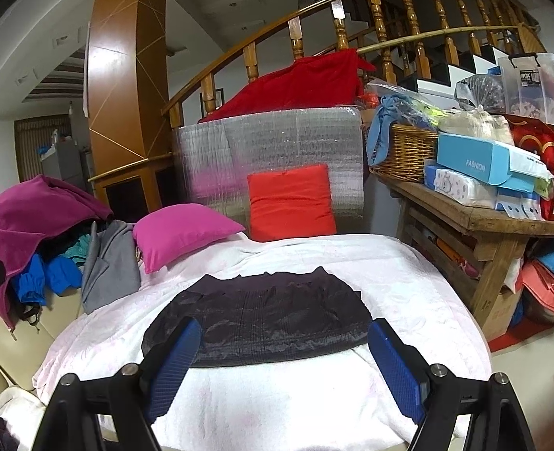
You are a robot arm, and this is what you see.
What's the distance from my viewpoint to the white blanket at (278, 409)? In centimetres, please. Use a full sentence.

Relative to the camera, the white blanket at (278, 409) sits at a depth of 36 cm.

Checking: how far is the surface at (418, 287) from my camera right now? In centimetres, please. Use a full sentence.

Along the camera's viewing axis, the surface at (418, 287) is 63 cm out.

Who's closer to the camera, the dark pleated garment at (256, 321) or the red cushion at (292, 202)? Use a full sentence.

Of the red cushion at (292, 202) and the dark pleated garment at (256, 321), the one nearer the lens is the dark pleated garment.

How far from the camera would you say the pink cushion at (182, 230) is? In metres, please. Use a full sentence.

The pink cushion at (182, 230) appears at a camera distance of 0.85 m.

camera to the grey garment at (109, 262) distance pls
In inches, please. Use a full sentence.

From where the picture was taken, the grey garment at (109, 262) is about 33 in away.

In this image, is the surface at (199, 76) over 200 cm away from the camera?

No.

